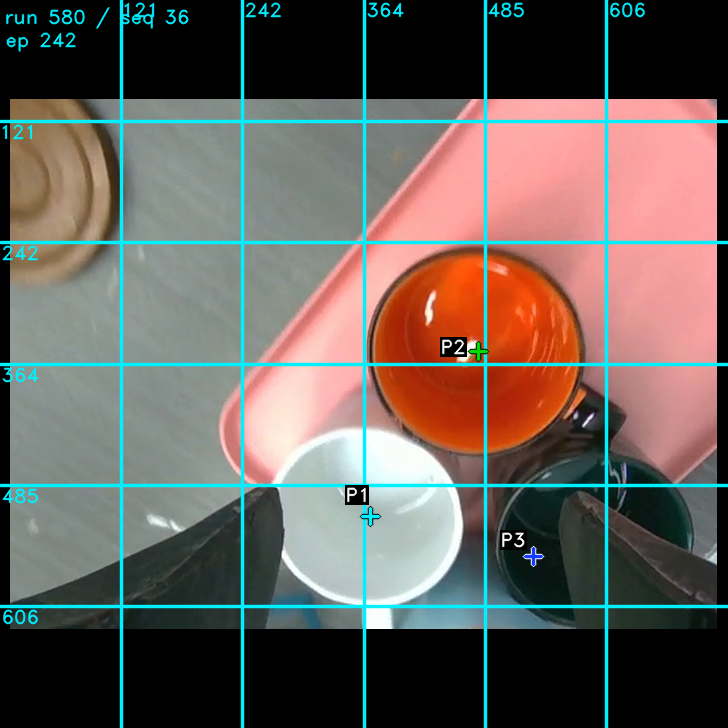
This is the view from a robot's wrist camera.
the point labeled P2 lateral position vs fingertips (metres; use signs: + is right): 0.029
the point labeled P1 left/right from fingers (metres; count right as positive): -0.033
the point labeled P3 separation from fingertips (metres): 0.179
